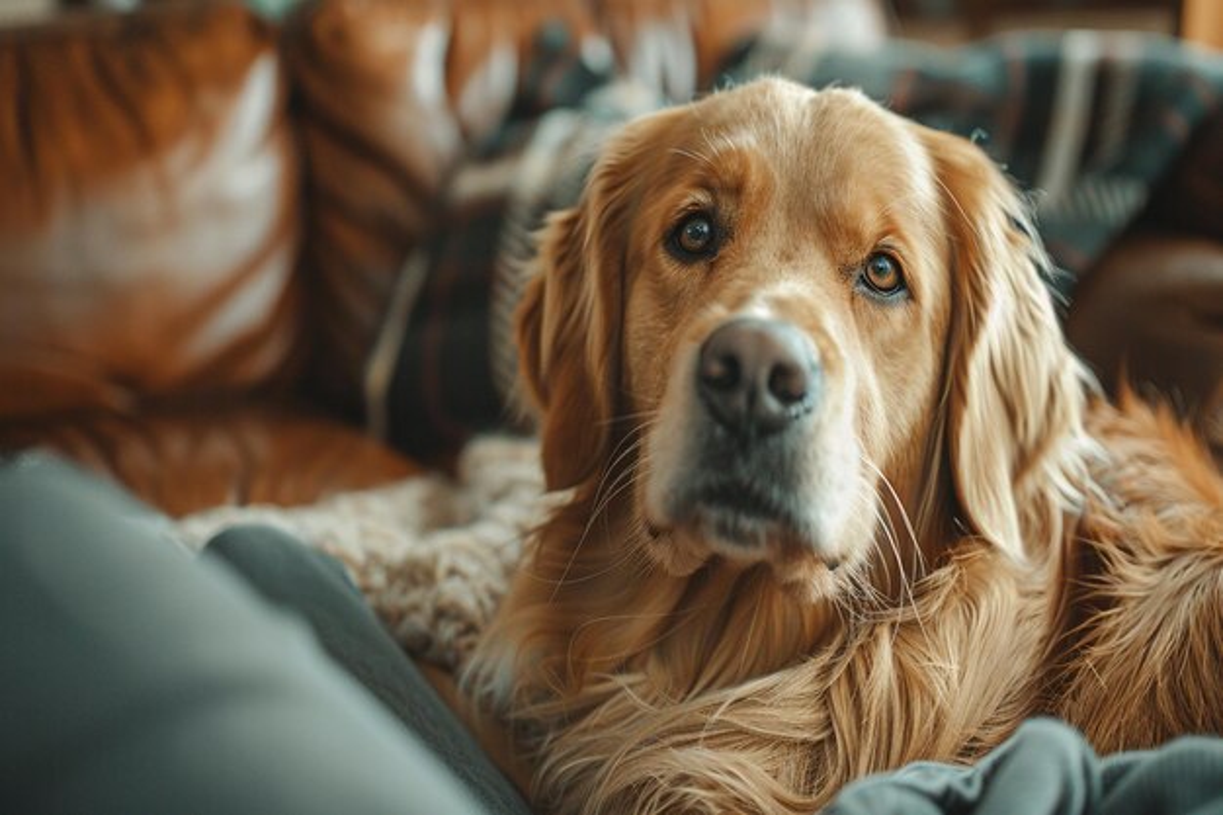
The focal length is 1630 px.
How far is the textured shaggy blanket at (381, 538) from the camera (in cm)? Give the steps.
Opposite edges: (179, 522), (541, 519)
True size ≈ 17.5 cm
Apparent size = √((541 - 179)² + (522 - 519)²) = 362 px
Distance = focal length · true size / apparent size = 1630 · 17.5 / 362 = 78.8 cm
